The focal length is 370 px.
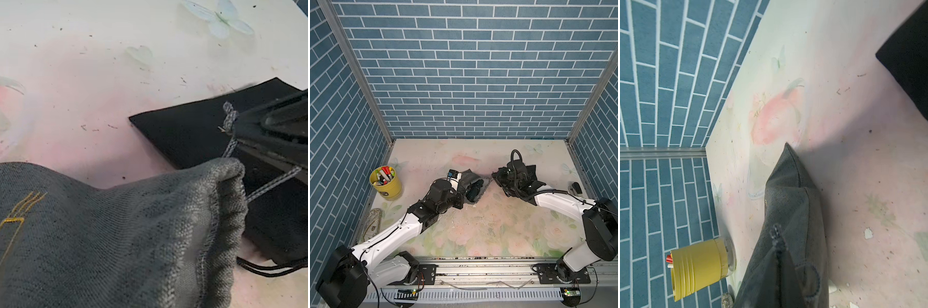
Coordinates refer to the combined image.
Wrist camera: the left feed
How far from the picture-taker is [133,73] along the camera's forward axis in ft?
1.447

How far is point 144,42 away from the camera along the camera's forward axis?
48.5cm

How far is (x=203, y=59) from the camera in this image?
0.512m

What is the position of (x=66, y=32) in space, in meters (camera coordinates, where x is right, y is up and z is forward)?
(-0.100, 0.121, 0.438)

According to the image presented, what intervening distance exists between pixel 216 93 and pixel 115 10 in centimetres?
15.9

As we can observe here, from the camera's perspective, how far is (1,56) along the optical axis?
1.238 ft

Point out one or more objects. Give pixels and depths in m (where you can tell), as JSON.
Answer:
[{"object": "flat black pouch", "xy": [182, 128], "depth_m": 0.393}, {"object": "grey braided drawstring", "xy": [282, 179]}]

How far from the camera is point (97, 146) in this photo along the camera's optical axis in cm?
35.3

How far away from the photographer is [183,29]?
53.8 cm

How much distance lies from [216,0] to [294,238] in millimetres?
442

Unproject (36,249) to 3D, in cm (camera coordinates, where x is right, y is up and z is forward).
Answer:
(-5.7, -4.3, 16.7)

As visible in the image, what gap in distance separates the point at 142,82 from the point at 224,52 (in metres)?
0.159

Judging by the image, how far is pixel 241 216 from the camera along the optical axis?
5.38 inches

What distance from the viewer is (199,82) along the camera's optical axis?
0.481m
